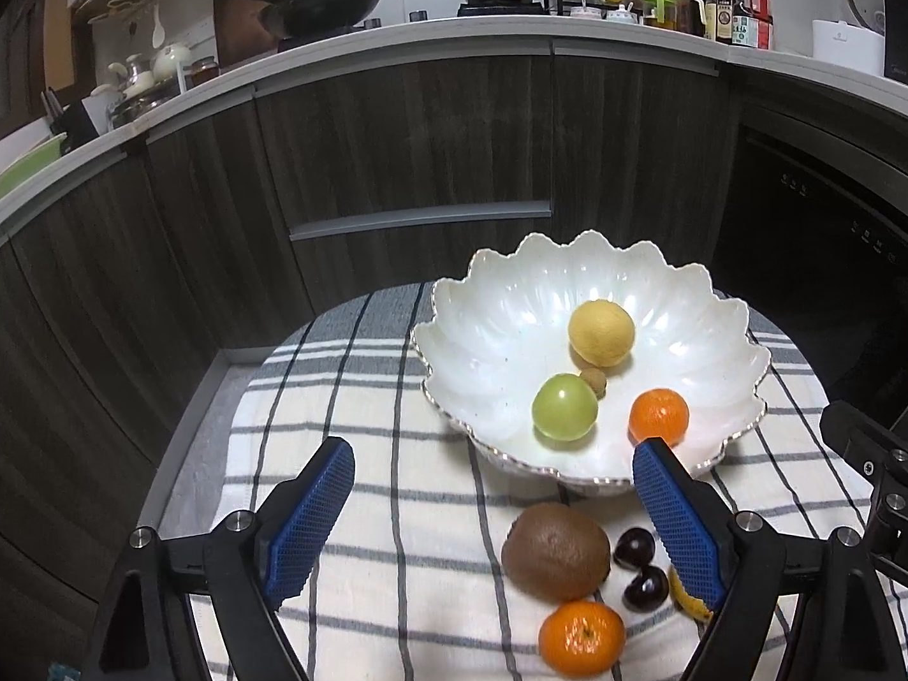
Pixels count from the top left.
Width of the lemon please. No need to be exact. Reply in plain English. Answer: That'd be about 6 cm.
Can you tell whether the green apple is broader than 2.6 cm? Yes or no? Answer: yes
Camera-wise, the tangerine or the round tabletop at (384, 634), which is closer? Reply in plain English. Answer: It's the round tabletop.
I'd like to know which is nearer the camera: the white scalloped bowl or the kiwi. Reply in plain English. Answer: The kiwi is nearer the lens.
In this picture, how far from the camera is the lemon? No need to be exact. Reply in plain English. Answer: Roughly 31 cm.
